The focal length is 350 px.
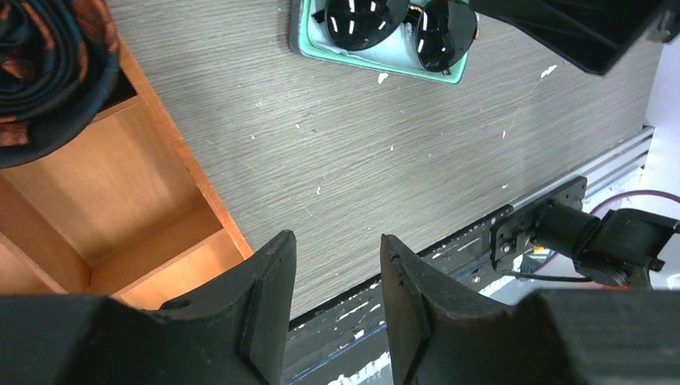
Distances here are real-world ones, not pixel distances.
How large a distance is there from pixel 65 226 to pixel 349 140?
20.1cm

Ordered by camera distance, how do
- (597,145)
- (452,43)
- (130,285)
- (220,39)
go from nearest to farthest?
(130,285)
(220,39)
(452,43)
(597,145)

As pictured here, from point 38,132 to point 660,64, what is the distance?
75.4cm

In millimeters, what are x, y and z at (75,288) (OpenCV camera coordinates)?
(-142, 51, 188)

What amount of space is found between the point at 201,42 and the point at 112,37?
0.083 meters

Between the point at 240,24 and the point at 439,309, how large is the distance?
219 mm

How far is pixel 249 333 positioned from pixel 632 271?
0.440 m

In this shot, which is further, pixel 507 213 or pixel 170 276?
pixel 507 213

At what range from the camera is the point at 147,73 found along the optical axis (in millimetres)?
206

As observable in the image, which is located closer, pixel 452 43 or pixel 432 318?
pixel 432 318

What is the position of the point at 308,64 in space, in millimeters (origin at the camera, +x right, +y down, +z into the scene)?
(-22, -92, 254)

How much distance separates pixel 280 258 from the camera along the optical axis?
110mm

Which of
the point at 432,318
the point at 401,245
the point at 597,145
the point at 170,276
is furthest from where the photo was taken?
the point at 597,145

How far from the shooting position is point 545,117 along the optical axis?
1.394ft

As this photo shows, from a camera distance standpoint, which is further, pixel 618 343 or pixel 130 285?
pixel 130 285

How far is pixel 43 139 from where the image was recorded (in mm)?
142

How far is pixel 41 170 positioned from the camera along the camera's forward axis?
7.59 inches

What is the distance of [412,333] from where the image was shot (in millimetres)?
78

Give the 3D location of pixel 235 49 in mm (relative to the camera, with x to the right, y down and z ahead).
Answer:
(-67, -92, 225)

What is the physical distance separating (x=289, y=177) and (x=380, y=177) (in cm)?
9.0

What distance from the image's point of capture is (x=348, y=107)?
28.2cm

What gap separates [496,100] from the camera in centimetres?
36.8

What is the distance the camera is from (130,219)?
224 mm
